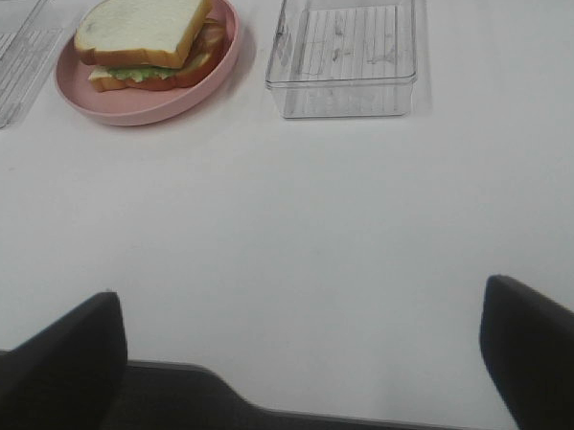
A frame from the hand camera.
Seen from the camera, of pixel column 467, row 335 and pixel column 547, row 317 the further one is pixel column 467, row 335.
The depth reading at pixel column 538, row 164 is 38.6 centimetres.
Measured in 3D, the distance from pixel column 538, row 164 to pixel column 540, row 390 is 33.5 centimetres.
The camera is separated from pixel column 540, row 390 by 9.7 centimetres.
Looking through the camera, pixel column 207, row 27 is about 51.5 centimetres away.
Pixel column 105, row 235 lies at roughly 42.2 centimetres from the camera.
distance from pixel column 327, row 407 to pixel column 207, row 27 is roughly 39.9 centimetres
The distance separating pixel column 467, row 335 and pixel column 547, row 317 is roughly 24.9 centimetres.
